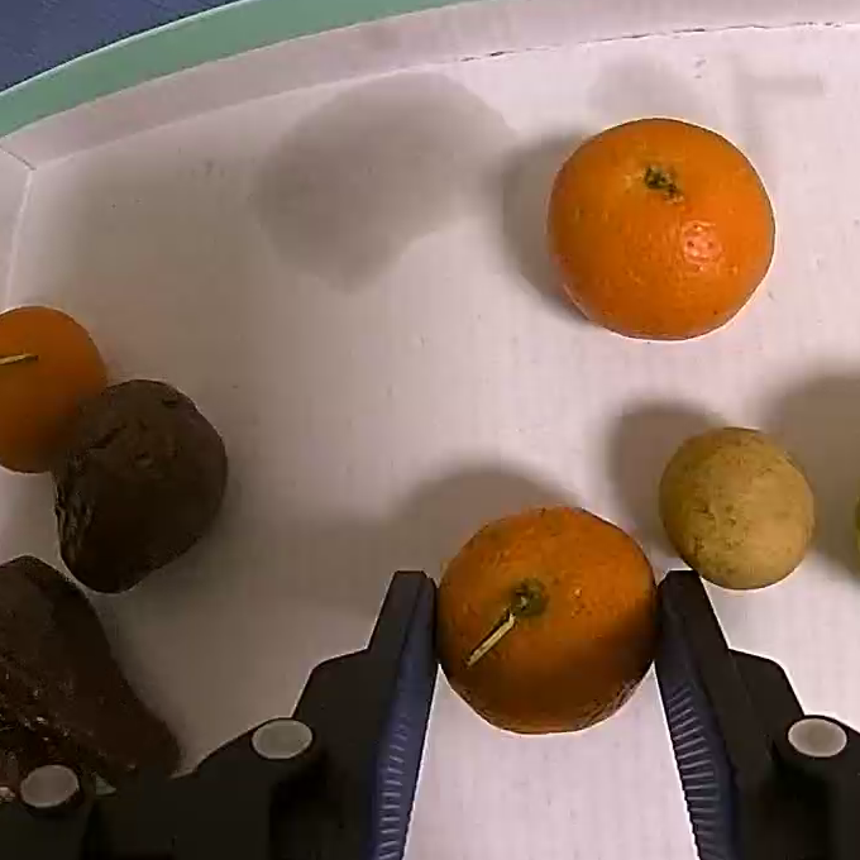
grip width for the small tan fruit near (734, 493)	2.4cm.
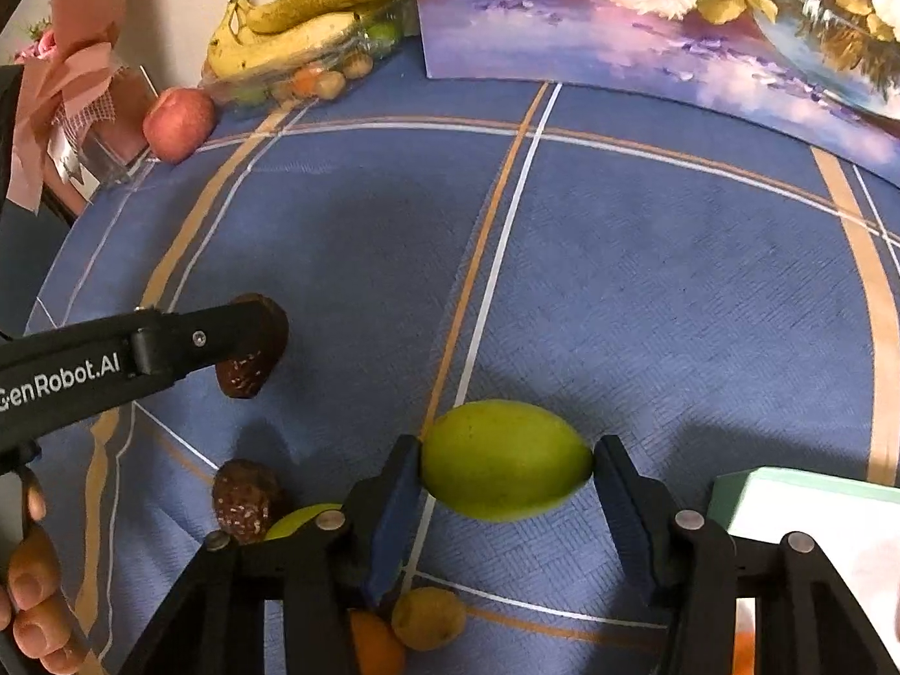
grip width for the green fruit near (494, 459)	3.5cm.
